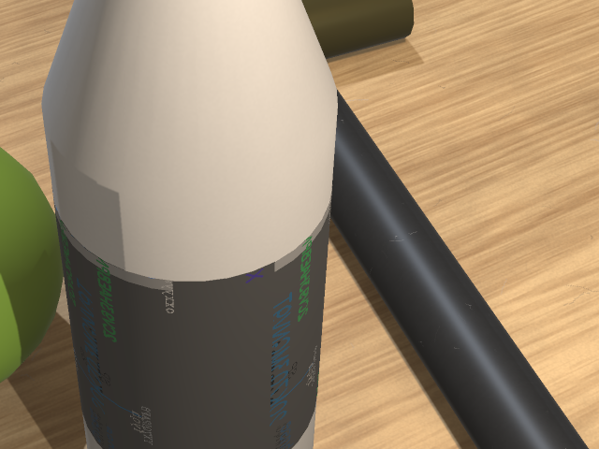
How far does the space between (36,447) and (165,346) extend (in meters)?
0.109

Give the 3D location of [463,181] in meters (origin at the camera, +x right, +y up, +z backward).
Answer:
(0.055, 0.014, -0.468)

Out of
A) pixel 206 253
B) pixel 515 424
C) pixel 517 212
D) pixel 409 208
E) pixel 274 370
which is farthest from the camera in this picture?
pixel 517 212

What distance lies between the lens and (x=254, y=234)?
277mm

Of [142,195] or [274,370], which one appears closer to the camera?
[142,195]

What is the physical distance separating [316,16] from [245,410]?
0.205m

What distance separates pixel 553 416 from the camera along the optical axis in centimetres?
37.3

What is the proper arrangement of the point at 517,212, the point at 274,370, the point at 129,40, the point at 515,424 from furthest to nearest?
1. the point at 517,212
2. the point at 515,424
3. the point at 274,370
4. the point at 129,40

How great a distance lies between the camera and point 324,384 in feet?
1.340

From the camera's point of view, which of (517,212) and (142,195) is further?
(517,212)

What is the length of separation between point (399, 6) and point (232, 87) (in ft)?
0.824

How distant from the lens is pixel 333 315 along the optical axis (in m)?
0.426

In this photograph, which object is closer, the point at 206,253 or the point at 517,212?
the point at 206,253

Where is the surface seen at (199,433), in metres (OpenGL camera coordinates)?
(-0.023, -0.048, -0.321)

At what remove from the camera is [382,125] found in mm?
485

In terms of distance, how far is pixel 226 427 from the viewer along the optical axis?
0.320 m

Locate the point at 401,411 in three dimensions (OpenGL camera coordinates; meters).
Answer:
(0.029, -0.054, -0.403)

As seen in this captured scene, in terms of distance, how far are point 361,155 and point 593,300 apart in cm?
8.5

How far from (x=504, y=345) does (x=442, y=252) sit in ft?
0.124

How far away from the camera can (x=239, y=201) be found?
0.268 m

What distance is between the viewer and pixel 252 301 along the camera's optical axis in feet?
0.956

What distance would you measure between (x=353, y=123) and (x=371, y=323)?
67 mm

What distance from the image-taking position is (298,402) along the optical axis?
333mm
